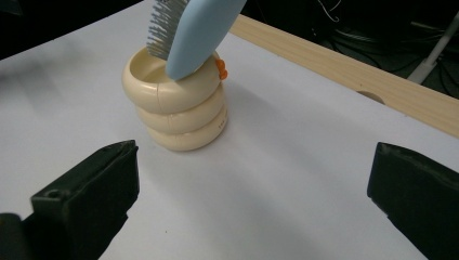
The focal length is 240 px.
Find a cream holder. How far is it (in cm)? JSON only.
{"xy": [181, 105], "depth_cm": 22.2}
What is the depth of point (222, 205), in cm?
23.8
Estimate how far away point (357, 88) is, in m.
0.35
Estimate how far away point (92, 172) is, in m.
0.06
